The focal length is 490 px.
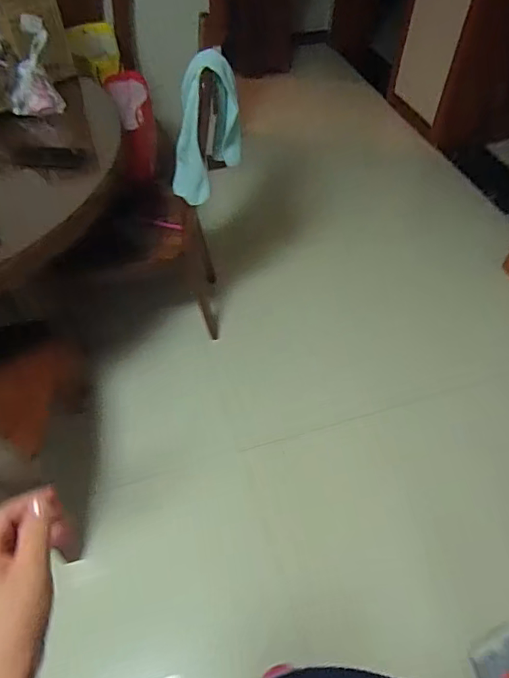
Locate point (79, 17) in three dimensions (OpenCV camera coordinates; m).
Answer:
(-0.710, -1.305, 2.000)

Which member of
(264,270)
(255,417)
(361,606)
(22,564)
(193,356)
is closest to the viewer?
(22,564)

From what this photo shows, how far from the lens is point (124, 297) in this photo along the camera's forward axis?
1792mm

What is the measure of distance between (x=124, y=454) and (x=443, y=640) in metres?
1.185

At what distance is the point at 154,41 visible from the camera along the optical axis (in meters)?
2.126

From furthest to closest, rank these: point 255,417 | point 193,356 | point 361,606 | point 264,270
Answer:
point 264,270, point 193,356, point 255,417, point 361,606

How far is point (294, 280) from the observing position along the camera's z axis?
7.338ft

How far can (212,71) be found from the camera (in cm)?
116.3

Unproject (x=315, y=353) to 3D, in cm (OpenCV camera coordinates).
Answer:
(27.9, 6.8, 225.3)

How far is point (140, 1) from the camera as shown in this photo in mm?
2042

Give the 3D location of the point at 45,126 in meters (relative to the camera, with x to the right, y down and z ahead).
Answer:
(-0.615, -0.624, 1.444)

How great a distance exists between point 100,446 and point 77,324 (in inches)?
18.09

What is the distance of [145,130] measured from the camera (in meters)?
1.858

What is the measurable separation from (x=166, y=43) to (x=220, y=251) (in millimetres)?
935

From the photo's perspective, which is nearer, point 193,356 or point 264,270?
point 193,356

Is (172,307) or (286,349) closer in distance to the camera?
(172,307)

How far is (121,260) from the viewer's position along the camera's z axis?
1.738 m

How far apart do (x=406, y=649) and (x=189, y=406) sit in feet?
3.564

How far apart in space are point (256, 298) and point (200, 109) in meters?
0.994

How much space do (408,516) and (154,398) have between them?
99.8 cm

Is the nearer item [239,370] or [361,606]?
[361,606]

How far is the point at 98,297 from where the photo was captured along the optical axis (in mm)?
1737

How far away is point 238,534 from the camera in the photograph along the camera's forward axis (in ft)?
5.644
